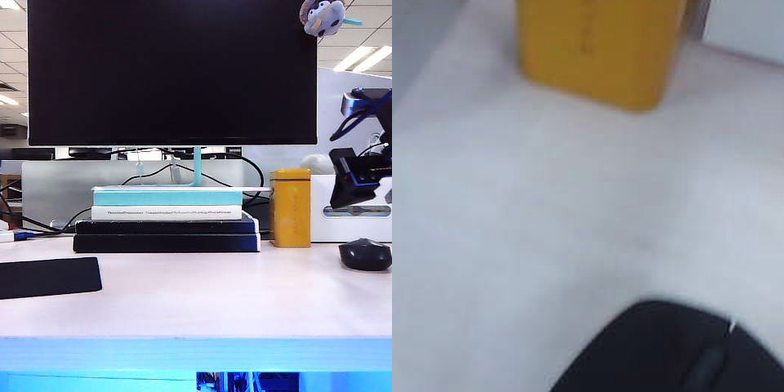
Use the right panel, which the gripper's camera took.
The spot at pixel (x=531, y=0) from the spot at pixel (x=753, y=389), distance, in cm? 14.5 cm
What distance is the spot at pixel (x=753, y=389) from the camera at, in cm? 17.4 cm
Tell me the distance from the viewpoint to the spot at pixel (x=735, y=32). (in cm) 27.0 cm
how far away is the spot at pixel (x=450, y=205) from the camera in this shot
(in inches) 9.1 in
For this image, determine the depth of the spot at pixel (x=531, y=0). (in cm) 23.4 cm
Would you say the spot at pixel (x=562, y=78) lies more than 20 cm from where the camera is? yes
